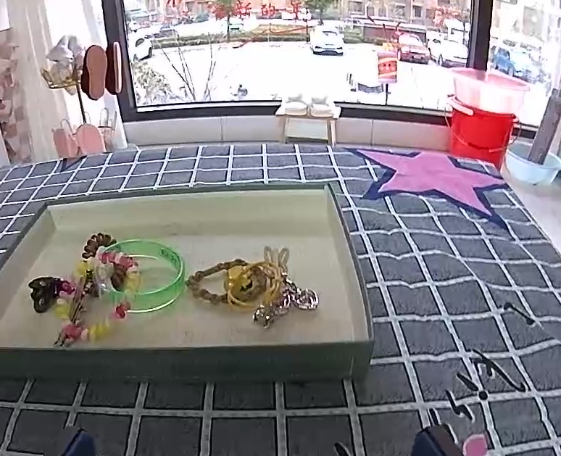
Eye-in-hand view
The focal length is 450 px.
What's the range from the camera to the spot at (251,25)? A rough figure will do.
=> 199 cm
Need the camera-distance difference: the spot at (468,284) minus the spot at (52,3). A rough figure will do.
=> -138 cm
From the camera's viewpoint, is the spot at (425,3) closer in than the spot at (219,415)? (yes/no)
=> No
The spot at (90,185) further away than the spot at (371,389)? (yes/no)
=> Yes
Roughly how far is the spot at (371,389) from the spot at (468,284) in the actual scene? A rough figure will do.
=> 14 cm
